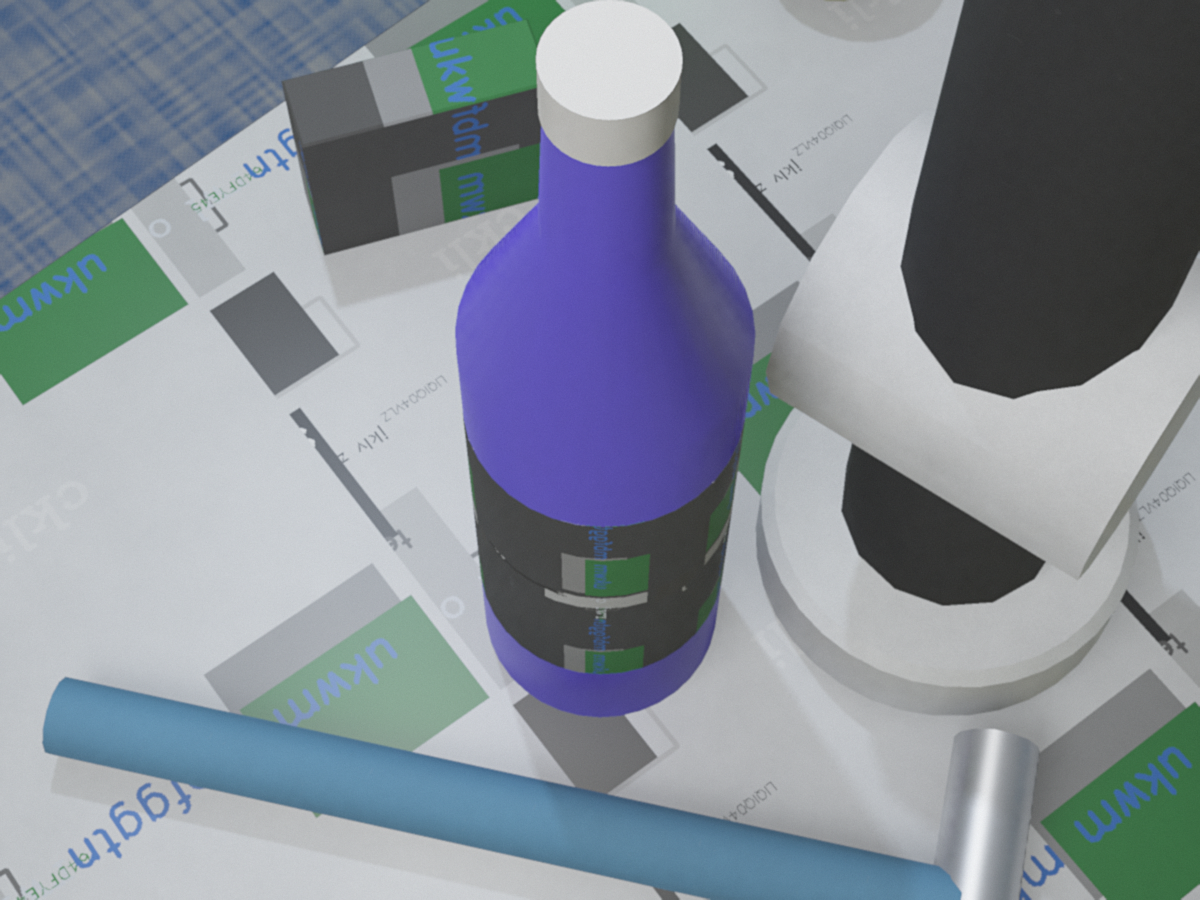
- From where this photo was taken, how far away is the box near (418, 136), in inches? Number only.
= 28.9
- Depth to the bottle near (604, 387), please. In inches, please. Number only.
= 20.6
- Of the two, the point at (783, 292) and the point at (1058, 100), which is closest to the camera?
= point at (1058, 100)
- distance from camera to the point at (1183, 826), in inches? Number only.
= 27.3
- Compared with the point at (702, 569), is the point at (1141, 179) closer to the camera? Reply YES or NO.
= YES
